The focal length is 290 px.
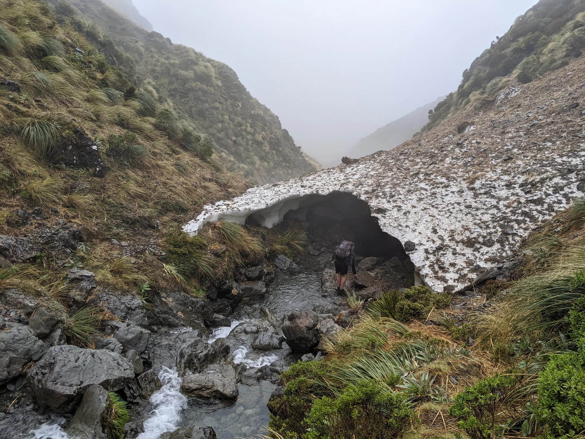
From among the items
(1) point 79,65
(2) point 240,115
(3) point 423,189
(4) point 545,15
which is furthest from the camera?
(2) point 240,115

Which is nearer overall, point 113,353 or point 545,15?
point 113,353

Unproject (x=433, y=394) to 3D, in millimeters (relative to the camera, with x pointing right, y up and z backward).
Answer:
(1346, -1670, -2809)

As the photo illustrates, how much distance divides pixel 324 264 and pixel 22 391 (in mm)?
8636

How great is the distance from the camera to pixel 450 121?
15.0 m

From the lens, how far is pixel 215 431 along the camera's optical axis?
4137 millimetres

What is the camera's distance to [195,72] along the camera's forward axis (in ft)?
98.5

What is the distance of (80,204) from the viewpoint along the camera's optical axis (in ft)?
23.1

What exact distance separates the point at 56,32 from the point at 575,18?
22811 millimetres

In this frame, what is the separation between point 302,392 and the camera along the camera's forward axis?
343 centimetres

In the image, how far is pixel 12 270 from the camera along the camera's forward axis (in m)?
4.62

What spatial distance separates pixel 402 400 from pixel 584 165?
820cm

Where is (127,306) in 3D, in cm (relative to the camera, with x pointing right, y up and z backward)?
(-319, -169, -569)

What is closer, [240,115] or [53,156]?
[53,156]

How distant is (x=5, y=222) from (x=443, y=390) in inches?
294

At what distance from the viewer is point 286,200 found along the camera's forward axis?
1161 centimetres

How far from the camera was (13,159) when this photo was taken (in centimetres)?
653

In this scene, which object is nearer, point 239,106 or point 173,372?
point 173,372

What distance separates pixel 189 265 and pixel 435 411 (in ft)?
20.4

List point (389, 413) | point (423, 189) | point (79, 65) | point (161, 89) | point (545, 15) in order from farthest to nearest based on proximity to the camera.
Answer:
point (161, 89) > point (545, 15) > point (79, 65) > point (423, 189) > point (389, 413)

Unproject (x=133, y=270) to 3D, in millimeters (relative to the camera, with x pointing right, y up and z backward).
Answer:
(-3447, -1104, -6375)

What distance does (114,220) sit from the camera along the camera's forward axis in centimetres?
741

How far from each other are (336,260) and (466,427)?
7048mm
